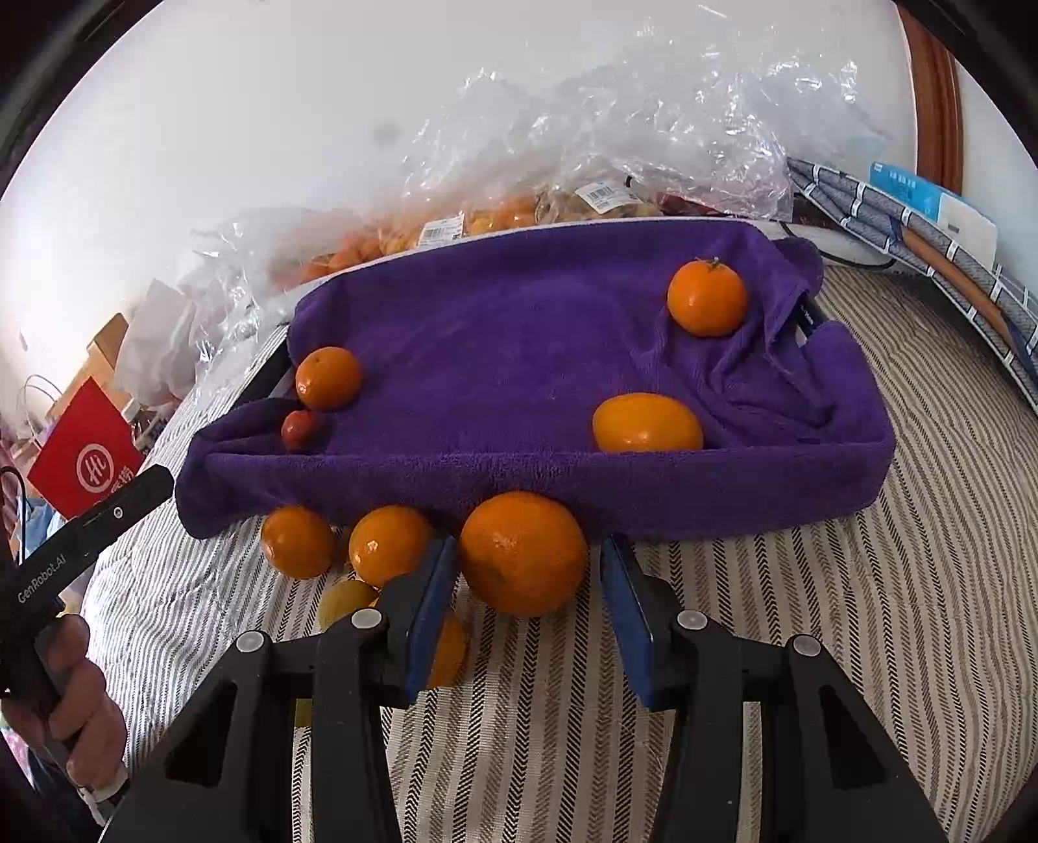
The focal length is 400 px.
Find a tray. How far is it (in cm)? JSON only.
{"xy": [492, 346], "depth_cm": 22.2}
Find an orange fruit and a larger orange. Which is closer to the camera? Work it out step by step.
Orange fruit: at (524, 548), depth ≈ 10.4 cm
Larger orange: at (297, 539), depth ≈ 13.7 cm
Compare the depths: 10.4 < 13.7
Closer: orange fruit
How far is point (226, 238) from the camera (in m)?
0.246
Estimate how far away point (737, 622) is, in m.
0.105
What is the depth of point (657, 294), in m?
0.216
